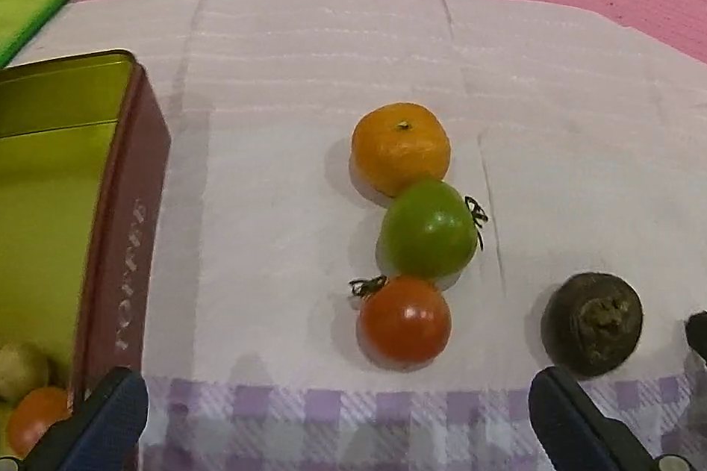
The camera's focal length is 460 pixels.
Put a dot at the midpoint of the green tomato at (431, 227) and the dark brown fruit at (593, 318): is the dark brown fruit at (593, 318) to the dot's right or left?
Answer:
Right.
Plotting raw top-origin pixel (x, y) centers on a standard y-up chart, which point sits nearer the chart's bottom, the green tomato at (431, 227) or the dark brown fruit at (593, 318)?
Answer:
The green tomato.
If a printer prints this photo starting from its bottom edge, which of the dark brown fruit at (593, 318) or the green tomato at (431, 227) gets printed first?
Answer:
The dark brown fruit.
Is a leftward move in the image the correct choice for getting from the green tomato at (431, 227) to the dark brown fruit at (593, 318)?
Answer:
No.
